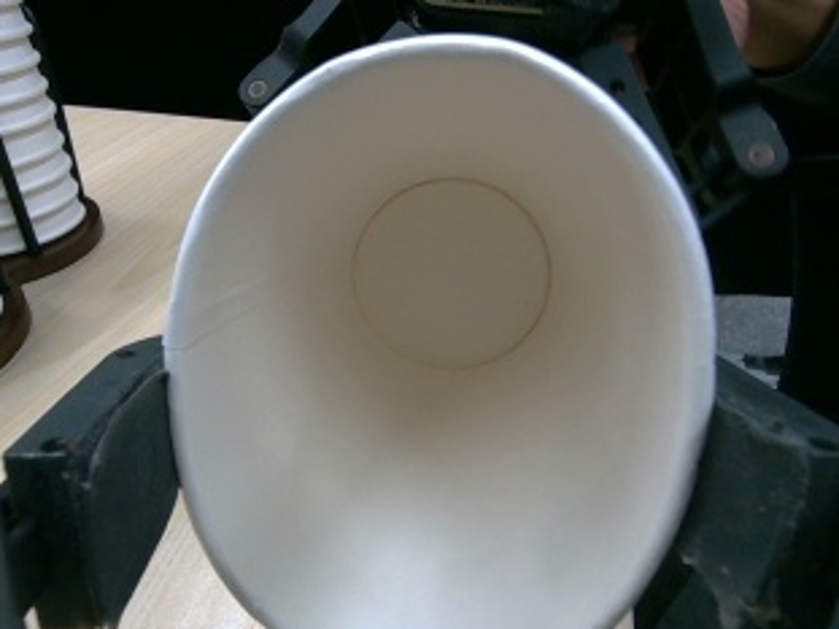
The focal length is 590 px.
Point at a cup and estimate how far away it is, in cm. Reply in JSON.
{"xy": [446, 352], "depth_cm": 13.3}
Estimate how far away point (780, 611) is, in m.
0.062
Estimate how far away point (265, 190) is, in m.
0.087
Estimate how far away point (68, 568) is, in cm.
6.6
